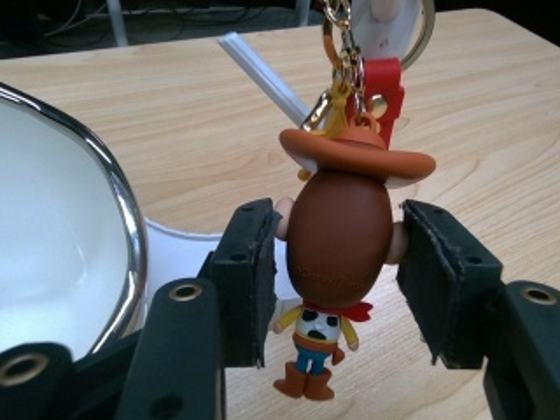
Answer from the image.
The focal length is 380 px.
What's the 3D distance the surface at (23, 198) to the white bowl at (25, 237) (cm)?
Roughly 1.9 cm in a straight line.
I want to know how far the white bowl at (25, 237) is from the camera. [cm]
It's roughly 15.6 cm from the lens.
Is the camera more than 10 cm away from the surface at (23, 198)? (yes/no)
yes
